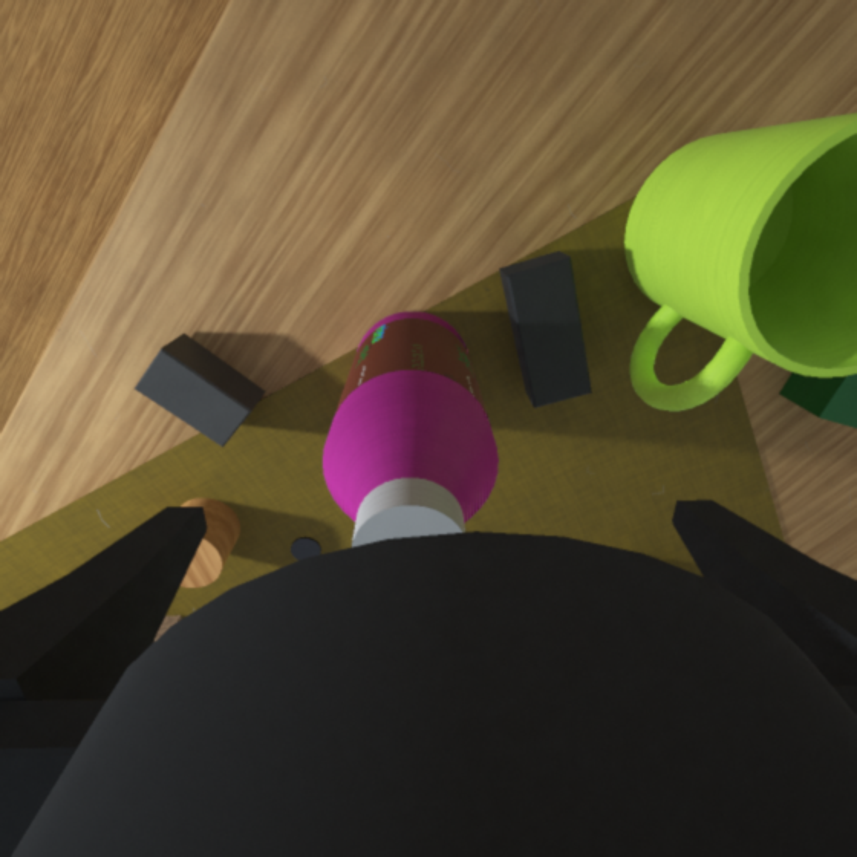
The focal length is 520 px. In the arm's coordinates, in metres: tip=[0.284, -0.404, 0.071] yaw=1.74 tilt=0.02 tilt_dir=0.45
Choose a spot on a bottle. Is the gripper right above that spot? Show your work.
Bottle: at (410, 433)
Where the gripper would land: (431, 388)
Error right in the picture ~ -0.006 m
Error up in the picture ~ -0.008 m
Picture right, in the arm's axes = (cos(yaw), sin(yaw)) = (cos(1.74), sin(1.74)) = (-0.168, 0.986)
Picture up, in the arm's axes = (-sin(yaw), cos(yaw)) = (-0.986, -0.168)
Move = error right * picture right + error up * picture up = -0.006 * (-0.168, 0.986) + (-0.008) * (-0.986, -0.168) = (0.009, -0.005) m
Goal = tip + move = (0.284, -0.404) + (0.009, -0.005) = (0.293, -0.409) m
Distance to move = sqrt(0.009**2 + (-0.005)**2) = 0.010 m
Lined up (within 0.02 m)? 0.010 < 0.02, so yes
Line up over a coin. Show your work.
Coin: at (305, 548)
Where the gripper would land: (431, 388)
Error right in the picture ~ -0.074 m
Error up in the picture ~ -0.141 m
Picture right, in the arm's axes = (cos(yaw), sin(yaw)) = (cos(1.74), sin(1.74)) = (-0.168, 0.986)
Picture up, in the arm's axes = (-sin(yaw), cos(yaw)) = (-0.986, -0.168)
Move = error right * picture right + error up * picture up = -0.074 * (-0.168, 0.986) + (-0.141) * (-0.986, -0.168) = (0.151, -0.049) m
Goal = tip + move = (0.284, -0.404) + (0.151, -0.049) = (0.435, -0.453) m
Distance to move = sqrt(0.151**2 + (-0.049)**2) = 0.159 m
Lined up already (within 0.02 m)? 0.159 >= 0.02, so no
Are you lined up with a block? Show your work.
Block: at (547, 328)
Where the gripper would land: (431, 388)
Error right in the picture ~ 0.054 m
Error up in the picture ~ -0.002 m
Picture right, in the arm's axes = (cos(yaw), sin(yaw)) = (cos(1.74), sin(1.74)) = (-0.168, 0.986)
Picture up, in the arm's axes = (-sin(yaw), cos(yaw)) = (-0.986, -0.168)
Move = error right * picture right + error up * picture up = 0.054 * (-0.168, 0.986) + (-0.002) * (-0.986, -0.168) = (-0.007, 0.054) m
Goal = tip + move = (0.284, -0.404) + (-0.007, 0.054) = (0.277, -0.350) m
Distance to move = sqrt((-0.007)**2 + 0.054**2) = 0.054 m
Lined up (within 0.02 m)? 0.054 >= 0.02, so no
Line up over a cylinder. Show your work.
Cylinder: at (213, 542)
Where the gripper would land: (431, 388)
Error right in the picture ~ -0.114 m
Error up in the picture ~ -0.112 m
Picture right, in the arm's axes = (cos(yaw), sin(yaw)) = (cos(1.74), sin(1.74)) = (-0.168, 0.986)
Picture up, in the arm's axes = (-sin(yaw), cos(yaw)) = (-0.986, -0.168)
Move = error right * picture right + error up * picture up = -0.114 * (-0.168, 0.986) + (-0.112) * (-0.986, -0.168) = (0.130, -0.094) m
Goal = tip + move = (0.284, -0.404) + (0.130, -0.094) = (0.414, -0.498) m
Distance to move = sqrt(0.130**2 + (-0.094)**2) = 0.160 m
Lined up already (within 0.02 m)? 0.160 >= 0.02, so no
